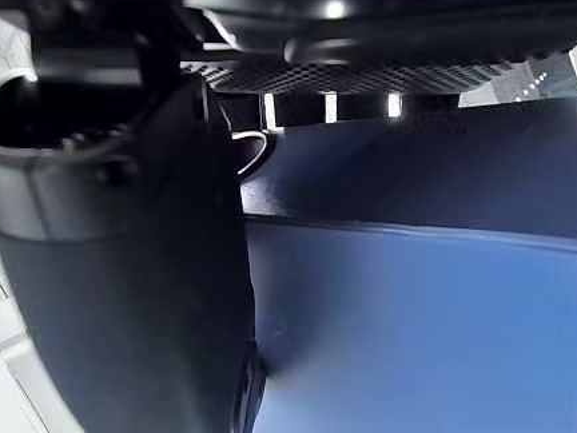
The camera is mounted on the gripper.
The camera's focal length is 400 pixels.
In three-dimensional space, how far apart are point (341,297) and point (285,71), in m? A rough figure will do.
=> 0.04
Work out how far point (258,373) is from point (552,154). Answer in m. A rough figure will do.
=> 0.07
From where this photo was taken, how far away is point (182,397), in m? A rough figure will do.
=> 0.06
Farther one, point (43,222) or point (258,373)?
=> point (258,373)
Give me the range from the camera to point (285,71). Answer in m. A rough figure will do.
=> 0.08
